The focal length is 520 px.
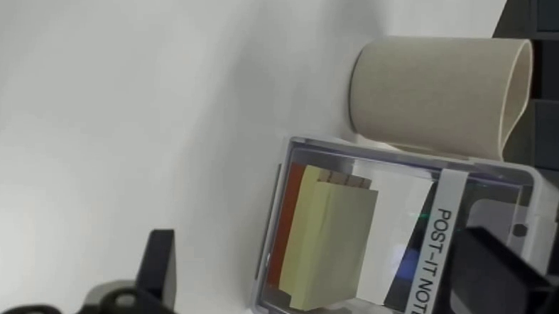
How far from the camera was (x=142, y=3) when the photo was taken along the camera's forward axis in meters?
0.208

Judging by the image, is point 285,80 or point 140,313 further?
point 285,80

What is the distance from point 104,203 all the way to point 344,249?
174 millimetres

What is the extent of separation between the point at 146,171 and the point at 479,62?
224 millimetres

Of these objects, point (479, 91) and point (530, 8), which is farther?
point (530, 8)

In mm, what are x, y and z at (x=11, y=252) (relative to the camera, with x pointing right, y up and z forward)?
(-96, -34, 176)

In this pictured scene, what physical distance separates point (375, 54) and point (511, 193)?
0.522 feet

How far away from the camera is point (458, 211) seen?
0.262 meters

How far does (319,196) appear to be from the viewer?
30.4cm

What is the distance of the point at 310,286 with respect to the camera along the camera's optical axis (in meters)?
0.306

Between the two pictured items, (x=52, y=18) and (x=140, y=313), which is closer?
(x=140, y=313)

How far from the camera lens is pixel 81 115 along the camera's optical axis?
19.2 cm

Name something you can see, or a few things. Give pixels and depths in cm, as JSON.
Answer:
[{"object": "cup", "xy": [430, 95], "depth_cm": 35.1}]

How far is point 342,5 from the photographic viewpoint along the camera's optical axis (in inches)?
13.93

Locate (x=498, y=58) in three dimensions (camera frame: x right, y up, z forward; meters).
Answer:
(0.132, 0.060, 0.338)

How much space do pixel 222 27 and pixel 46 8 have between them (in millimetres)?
97

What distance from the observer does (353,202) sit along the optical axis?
333 millimetres

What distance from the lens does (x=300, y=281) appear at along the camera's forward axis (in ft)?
0.998
